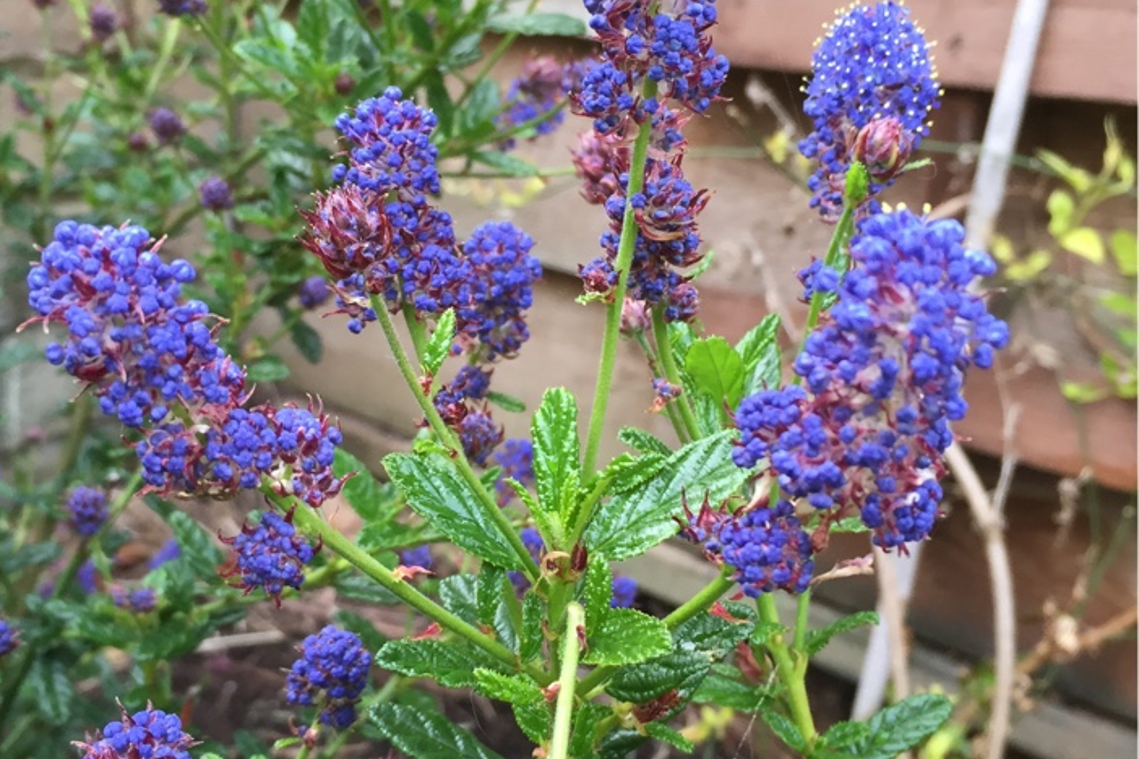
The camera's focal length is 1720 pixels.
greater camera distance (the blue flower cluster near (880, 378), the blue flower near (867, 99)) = blue flower
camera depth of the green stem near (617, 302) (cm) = 30.4
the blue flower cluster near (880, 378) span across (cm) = 2.7
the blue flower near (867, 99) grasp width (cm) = 2.4
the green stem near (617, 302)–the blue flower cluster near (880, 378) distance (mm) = 53
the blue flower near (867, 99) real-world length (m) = 0.042
